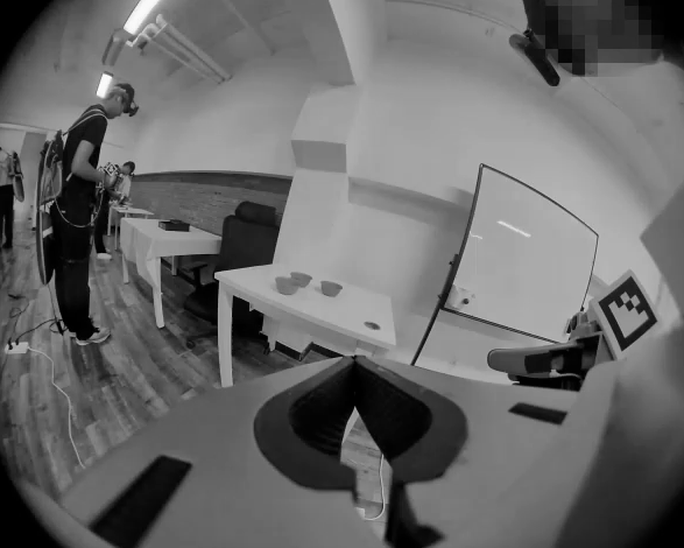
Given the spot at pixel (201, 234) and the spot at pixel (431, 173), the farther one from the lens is the spot at pixel (201, 234).
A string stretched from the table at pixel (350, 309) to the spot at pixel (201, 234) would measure 1.63 meters.
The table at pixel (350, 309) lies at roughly 0.78 meters from the camera.
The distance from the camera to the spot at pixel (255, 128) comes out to 1.28 meters.
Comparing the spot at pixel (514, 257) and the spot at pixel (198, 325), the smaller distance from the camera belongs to the spot at pixel (514, 257).
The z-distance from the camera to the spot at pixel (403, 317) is 1.31 meters.
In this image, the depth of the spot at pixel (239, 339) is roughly 1.36 meters.
